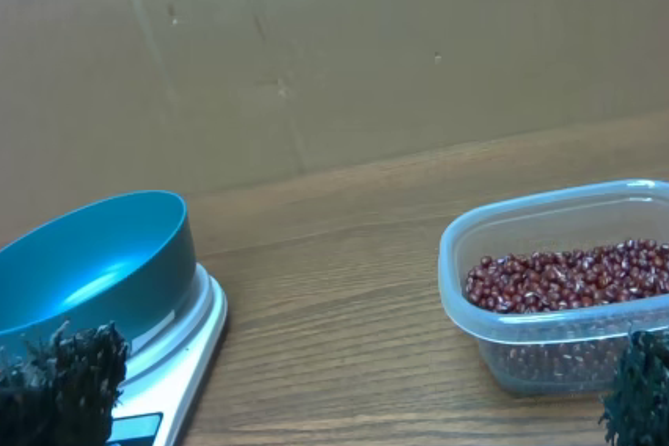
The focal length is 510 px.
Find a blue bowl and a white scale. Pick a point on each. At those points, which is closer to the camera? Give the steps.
Blue bowl: at (98, 270), depth ≈ 43.4 cm
White scale: at (175, 349), depth ≈ 35.7 cm
Comparison: 35.7 < 43.4
Answer: white scale
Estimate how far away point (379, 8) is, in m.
0.564
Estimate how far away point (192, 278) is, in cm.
38.1
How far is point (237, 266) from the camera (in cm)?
49.2
